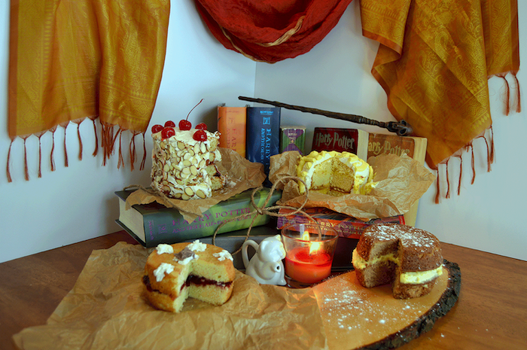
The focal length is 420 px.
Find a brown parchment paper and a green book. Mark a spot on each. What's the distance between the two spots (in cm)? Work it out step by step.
Brown parchment paper: pixel (360, 206), depth ≈ 63.7 cm
Green book: pixel (180, 229), depth ≈ 59.7 cm
Gap across the image ≈ 26.5 cm
Depth gap = 63.7 − 59.7 = 4.0 cm
Total distance = √(gap across the image² + depth gap²) = √(26.5² + 4.0²) = 26.8 cm
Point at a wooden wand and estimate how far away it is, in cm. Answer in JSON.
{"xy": [357, 119], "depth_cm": 76.2}
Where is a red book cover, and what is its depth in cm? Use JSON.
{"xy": [333, 221], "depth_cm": 62.1}
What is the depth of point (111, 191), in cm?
71.0
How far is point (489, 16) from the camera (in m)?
0.667
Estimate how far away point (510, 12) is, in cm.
65.1
